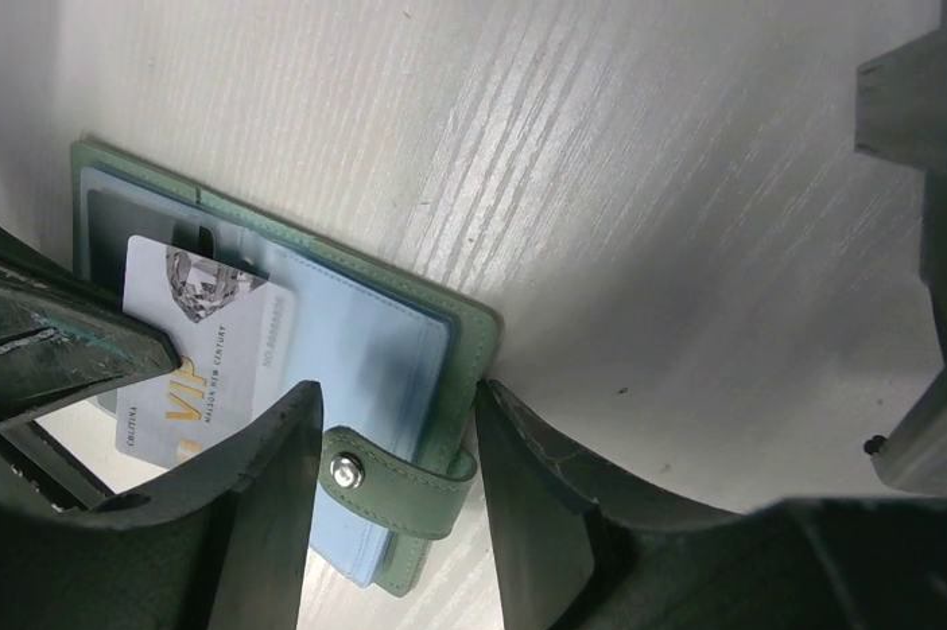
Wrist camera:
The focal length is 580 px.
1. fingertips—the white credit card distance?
~63 mm
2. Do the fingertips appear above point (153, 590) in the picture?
yes
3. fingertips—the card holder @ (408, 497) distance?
~28 mm
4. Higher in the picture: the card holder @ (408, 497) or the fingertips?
the fingertips
